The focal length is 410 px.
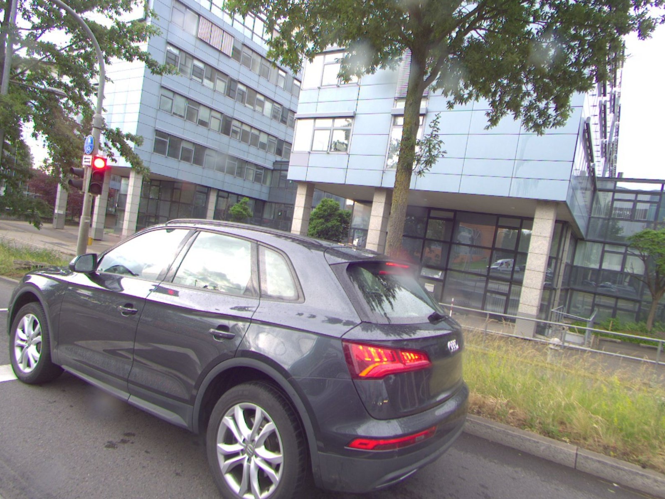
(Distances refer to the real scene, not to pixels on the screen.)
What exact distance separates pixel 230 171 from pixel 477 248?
29953mm

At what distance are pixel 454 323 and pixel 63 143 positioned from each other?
14.0 meters

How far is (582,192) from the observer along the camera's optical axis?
806 inches

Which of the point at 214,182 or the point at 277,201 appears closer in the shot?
the point at 214,182

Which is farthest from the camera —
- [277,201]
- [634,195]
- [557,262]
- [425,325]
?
[277,201]

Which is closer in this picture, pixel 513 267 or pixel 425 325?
pixel 425 325

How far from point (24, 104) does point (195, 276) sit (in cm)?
1244

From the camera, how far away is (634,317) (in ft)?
85.8

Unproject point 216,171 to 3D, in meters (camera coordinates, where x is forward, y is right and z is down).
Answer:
(38.75, -10.88, -6.96)

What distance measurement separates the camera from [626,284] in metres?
26.4

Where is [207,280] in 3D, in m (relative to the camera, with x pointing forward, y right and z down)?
(3.40, -1.03, 0.24)

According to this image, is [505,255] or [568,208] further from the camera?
[505,255]

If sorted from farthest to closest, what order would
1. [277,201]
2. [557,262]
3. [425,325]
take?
[277,201] → [557,262] → [425,325]

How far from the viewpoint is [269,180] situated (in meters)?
45.0

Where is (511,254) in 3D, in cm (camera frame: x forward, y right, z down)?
(2212, 972, 27)

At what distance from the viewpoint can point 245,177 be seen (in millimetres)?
41919

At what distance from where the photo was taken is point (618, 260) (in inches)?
1055

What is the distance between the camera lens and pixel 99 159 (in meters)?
9.28

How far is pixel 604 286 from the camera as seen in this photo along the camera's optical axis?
88.7 ft

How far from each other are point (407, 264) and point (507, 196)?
49.0 feet

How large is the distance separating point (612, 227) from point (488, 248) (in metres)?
10.8

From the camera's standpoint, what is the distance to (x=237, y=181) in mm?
40921

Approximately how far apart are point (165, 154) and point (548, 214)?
29.5 meters
